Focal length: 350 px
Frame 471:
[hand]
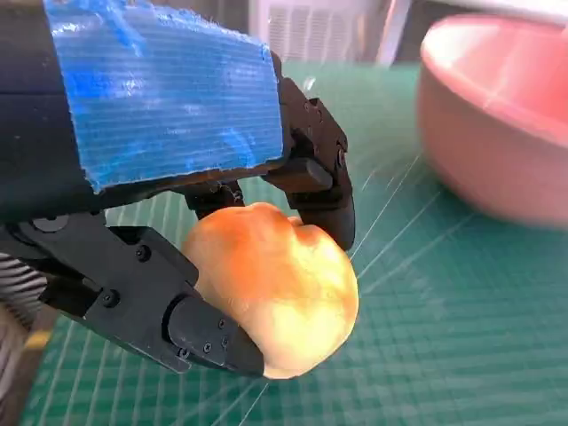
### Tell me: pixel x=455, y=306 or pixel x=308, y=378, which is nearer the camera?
pixel x=308, y=378

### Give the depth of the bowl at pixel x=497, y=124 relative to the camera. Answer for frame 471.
about 18.8 cm

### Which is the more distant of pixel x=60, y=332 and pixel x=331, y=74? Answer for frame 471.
pixel x=331, y=74

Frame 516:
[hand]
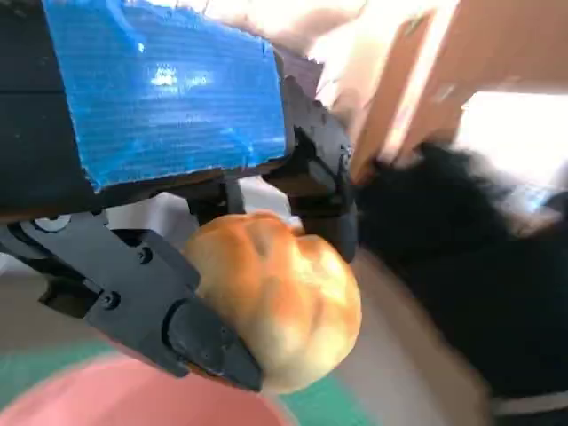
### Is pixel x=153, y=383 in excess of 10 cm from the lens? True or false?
true

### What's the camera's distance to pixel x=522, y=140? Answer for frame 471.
about 18.2 cm

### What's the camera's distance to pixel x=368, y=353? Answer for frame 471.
about 18.0 cm

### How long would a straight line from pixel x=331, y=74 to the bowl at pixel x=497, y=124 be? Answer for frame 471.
about 25.9 cm

